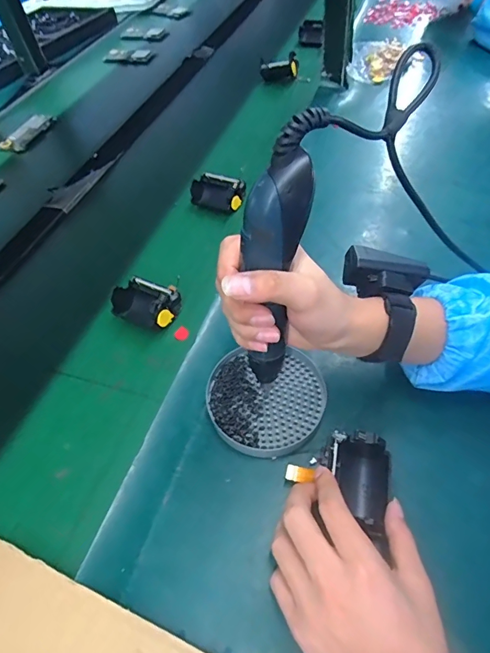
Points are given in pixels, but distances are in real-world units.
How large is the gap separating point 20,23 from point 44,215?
1.870 feet

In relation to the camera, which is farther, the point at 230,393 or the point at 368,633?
the point at 230,393

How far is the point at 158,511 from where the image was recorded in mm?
362

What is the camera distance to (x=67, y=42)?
4.078 feet

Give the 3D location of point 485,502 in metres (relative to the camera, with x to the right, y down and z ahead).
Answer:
(0.207, 0.151, 0.358)

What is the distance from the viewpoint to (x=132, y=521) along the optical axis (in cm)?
35.9

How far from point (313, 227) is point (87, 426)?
0.37m

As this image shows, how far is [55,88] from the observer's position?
102.4 centimetres

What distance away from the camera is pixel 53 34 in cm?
122.6

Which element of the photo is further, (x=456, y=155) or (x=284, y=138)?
(x=456, y=155)

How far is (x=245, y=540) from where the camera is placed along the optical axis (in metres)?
0.34

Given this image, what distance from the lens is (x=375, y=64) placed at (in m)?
0.84

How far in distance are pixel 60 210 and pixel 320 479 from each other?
0.56 m

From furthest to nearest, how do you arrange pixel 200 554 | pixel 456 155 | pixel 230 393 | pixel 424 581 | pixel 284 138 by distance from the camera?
pixel 456 155
pixel 230 393
pixel 200 554
pixel 424 581
pixel 284 138

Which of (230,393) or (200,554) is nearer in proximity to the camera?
(200,554)

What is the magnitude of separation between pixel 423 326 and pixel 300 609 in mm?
235

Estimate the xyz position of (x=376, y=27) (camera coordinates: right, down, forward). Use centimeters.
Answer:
(31.8, -72.6, 101.1)

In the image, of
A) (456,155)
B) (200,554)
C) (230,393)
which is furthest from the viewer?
(456,155)

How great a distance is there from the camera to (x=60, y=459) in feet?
1.36

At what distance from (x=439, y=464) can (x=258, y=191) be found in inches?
11.73

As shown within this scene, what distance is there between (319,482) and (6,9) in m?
1.10

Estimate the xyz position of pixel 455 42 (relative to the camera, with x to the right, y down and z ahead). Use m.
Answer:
(0.487, -0.658, 0.963)

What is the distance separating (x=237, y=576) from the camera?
0.33 meters
